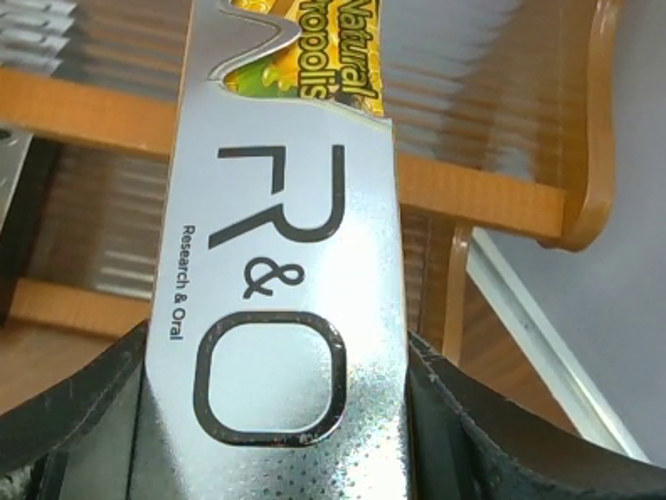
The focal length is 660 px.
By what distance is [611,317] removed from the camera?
42.3 cm

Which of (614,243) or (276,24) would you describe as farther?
(614,243)

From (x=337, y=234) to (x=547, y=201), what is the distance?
0.503 feet

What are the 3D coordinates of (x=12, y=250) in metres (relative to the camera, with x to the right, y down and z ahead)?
(-0.160, 0.000, 0.318)

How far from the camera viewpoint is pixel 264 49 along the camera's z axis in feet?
0.51

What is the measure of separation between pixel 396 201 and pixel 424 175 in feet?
0.39

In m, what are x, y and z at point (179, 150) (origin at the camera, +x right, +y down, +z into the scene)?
(-0.033, -0.021, 0.140)

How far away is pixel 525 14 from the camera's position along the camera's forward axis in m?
0.29

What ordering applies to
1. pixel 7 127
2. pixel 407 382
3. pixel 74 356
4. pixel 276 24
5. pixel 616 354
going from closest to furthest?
pixel 407 382 < pixel 276 24 < pixel 7 127 < pixel 74 356 < pixel 616 354

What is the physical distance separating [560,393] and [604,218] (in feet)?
0.66

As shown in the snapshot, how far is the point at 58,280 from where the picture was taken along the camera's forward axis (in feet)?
1.18

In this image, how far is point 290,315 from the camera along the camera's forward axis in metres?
0.12

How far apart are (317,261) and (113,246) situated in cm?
27.7

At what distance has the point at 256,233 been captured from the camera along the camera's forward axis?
0.420ft

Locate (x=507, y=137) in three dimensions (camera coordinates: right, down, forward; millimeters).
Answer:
(70, -46, 276)

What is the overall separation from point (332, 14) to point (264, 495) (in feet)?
0.37

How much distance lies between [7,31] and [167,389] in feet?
0.64

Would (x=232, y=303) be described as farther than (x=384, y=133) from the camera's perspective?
No

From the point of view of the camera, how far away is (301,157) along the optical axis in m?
0.14

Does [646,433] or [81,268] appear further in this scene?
[646,433]

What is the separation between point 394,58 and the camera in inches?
11.00

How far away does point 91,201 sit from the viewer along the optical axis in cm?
37.9

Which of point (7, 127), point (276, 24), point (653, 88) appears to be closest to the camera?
point (276, 24)
